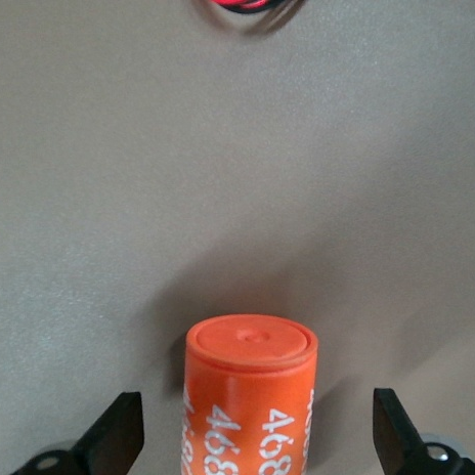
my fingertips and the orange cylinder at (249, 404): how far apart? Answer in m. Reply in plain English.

Right now, the orange cylinder at (249, 404) is 0.042 m from the gripper tips.

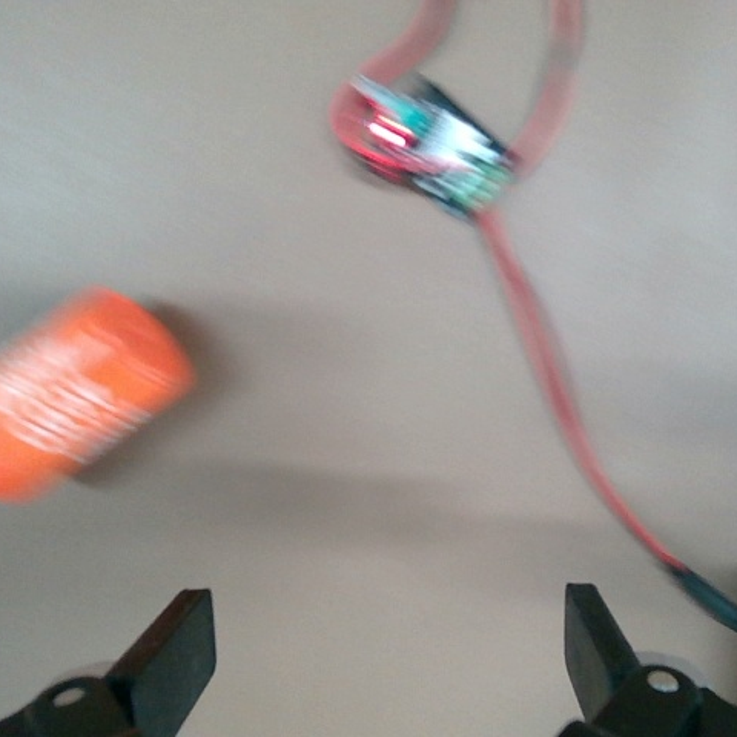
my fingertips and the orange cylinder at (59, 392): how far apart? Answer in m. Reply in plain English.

Right now, the orange cylinder at (59, 392) is 0.146 m from the gripper tips.

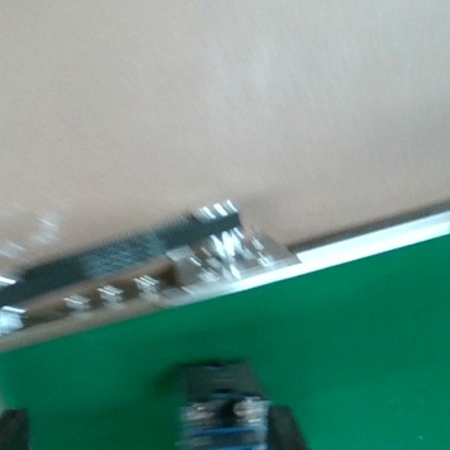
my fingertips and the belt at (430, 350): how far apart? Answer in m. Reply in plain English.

Right now, the belt at (430, 350) is 0.123 m from the gripper tips.

